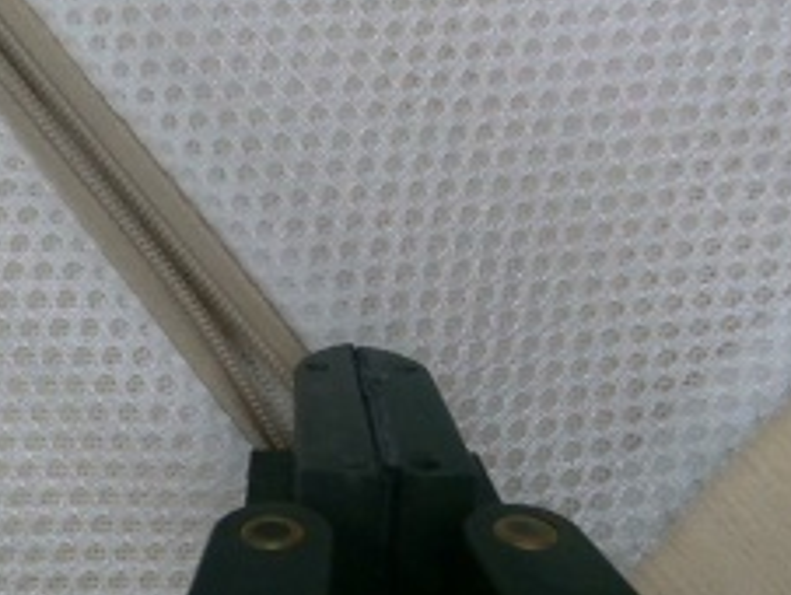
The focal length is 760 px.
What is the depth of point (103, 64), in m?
0.117
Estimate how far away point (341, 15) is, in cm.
11.8
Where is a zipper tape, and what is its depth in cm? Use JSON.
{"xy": [113, 194], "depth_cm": 11.5}
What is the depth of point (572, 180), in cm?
11.5
